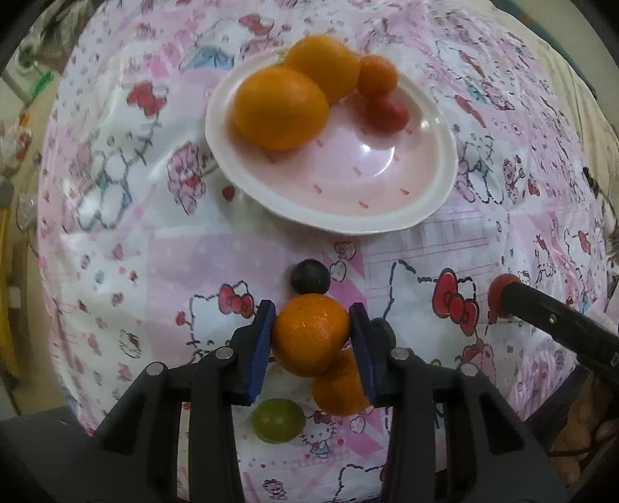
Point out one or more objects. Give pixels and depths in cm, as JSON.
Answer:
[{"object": "red tomato", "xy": [387, 112], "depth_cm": 16.4}, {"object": "pink plate", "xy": [422, 201], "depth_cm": 15.0}, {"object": "dark grape", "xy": [310, 277], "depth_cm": 13.8}, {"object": "green grape", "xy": [277, 420], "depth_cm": 10.7}]

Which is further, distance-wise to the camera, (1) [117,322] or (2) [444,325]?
(2) [444,325]

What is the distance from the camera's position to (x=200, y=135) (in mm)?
143

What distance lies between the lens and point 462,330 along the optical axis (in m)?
0.151

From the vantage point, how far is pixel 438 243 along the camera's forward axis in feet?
0.532

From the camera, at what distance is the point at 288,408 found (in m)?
0.114

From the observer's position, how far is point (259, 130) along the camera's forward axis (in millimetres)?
130

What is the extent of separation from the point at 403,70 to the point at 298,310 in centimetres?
26.5

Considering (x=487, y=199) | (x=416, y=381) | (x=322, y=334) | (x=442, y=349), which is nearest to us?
(x=416, y=381)

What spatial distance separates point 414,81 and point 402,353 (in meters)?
0.258

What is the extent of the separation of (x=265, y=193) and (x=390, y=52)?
0.808 ft

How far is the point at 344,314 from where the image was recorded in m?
0.112

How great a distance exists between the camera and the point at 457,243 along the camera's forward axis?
0.162 m

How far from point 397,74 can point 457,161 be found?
0.094 m

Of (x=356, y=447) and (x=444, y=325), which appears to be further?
(x=444, y=325)

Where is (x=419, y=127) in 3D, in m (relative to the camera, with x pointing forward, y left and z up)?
(0.182, -0.099, 0.111)

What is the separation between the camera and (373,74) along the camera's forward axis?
155 millimetres

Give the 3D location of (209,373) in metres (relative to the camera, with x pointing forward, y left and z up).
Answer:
(0.065, 0.033, -0.041)
